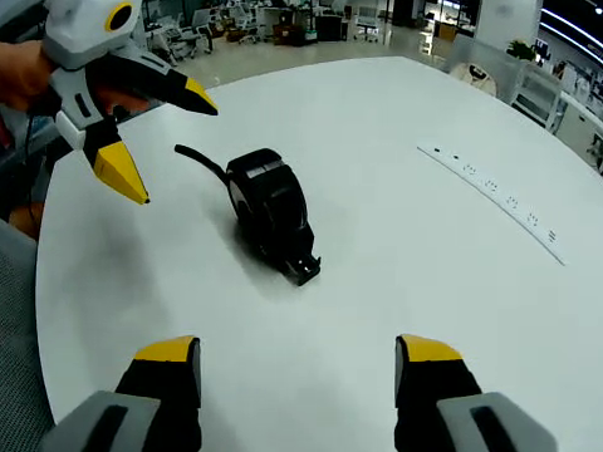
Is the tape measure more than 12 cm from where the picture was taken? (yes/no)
yes
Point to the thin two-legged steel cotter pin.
no thin two-legged steel cotter pin in view
